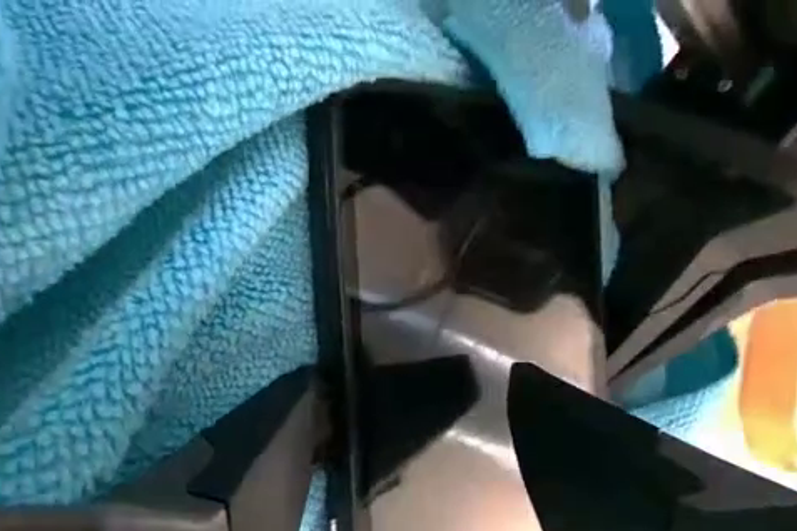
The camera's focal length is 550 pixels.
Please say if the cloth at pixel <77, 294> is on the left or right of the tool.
Easy: left.
